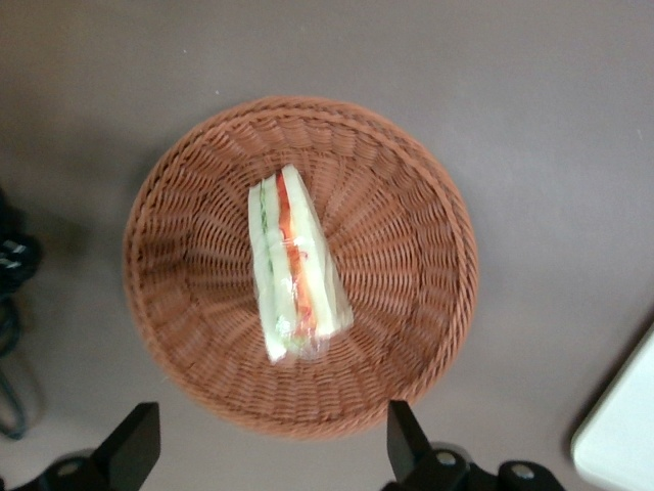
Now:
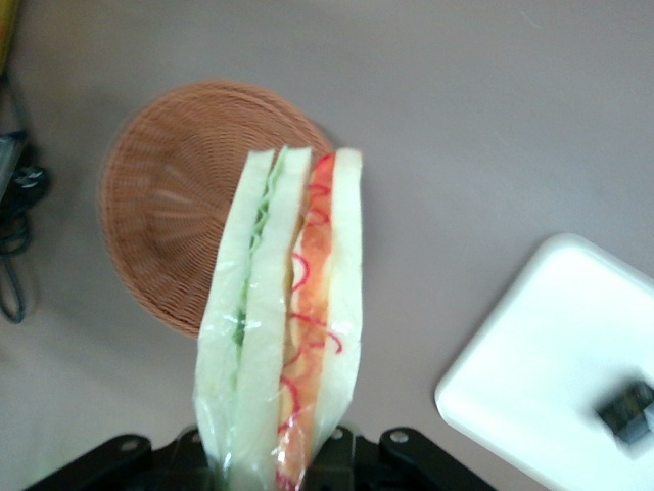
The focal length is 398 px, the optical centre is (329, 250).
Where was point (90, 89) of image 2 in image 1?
[80, 123]
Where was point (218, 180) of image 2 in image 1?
hidden
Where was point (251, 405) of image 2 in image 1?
out of view
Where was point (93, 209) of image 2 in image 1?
[105, 281]
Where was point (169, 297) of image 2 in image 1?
[230, 386]
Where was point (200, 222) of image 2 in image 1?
hidden
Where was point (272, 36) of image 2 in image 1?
[332, 25]
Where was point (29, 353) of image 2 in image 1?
[38, 473]
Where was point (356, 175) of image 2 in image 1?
moved
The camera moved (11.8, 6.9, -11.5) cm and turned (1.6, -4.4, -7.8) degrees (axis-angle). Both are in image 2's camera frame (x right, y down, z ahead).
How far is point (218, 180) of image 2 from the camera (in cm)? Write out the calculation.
Same point in image 1: hidden, so can't triangulate
Estimated depth: about 47.9 cm
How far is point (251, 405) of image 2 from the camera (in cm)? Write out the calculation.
Same point in image 1: out of view, so can't triangulate
Estimated depth: about 10.4 cm
